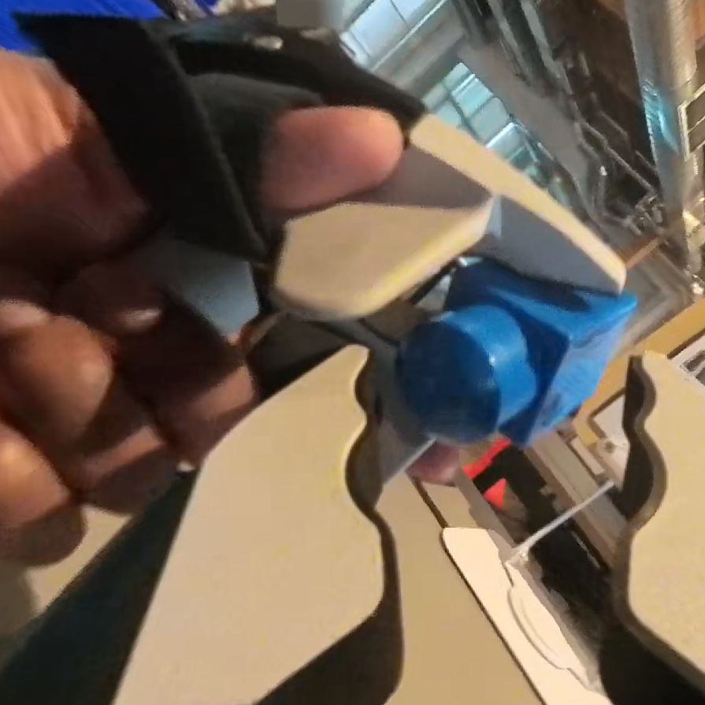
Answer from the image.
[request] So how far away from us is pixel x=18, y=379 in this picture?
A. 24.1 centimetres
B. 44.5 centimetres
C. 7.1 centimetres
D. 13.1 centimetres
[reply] D
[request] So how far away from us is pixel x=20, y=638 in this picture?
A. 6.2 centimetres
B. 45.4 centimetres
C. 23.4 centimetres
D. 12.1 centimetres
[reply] C
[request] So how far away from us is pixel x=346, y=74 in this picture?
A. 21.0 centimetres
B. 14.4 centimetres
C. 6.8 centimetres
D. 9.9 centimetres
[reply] B
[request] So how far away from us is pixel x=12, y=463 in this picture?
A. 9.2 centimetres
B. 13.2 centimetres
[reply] B
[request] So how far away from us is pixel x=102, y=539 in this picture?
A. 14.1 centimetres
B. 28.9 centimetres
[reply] B
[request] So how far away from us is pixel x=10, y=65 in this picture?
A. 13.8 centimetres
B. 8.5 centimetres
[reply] A
